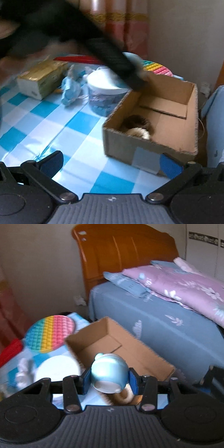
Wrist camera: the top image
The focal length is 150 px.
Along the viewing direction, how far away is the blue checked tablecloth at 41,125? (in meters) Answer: 0.292 meters from the camera.
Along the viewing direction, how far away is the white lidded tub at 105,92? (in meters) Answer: 0.287 meters from the camera.
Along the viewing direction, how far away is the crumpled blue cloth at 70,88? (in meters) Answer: 0.331 meters from the camera.
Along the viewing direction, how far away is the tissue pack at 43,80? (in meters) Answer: 0.343 meters from the camera.
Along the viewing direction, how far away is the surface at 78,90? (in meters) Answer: 0.369 meters from the camera.
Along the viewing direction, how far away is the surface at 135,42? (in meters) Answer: 0.938 meters from the camera.
